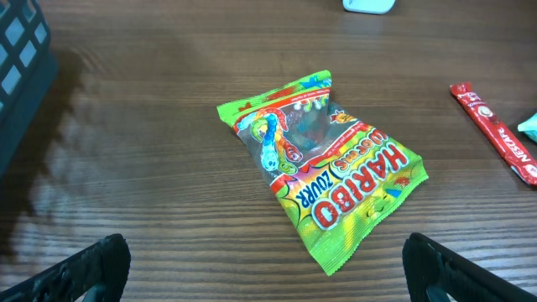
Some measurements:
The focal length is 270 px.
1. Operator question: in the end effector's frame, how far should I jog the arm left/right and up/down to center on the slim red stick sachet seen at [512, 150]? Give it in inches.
Aligning the claw with the slim red stick sachet seen at [512, 150] in the end effector's frame takes 10.9 inches to the right and 2.4 inches down.
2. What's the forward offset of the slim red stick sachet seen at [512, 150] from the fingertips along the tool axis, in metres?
0.205 metres from the fingertips.
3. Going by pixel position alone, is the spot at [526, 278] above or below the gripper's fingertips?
In the picture, the spot at [526, 278] is below the gripper's fingertips.
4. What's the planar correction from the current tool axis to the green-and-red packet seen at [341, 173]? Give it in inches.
To line the gripper up with the green-and-red packet seen at [341, 173] in its own frame, it should move 2.6 inches to the right and 2.0 inches down.
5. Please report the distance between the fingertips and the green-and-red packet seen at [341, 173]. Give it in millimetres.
The fingertips are 161 millimetres from the green-and-red packet seen at [341, 173].
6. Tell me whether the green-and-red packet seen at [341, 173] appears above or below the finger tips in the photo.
The green-and-red packet seen at [341, 173] appears above the finger tips in the photo.
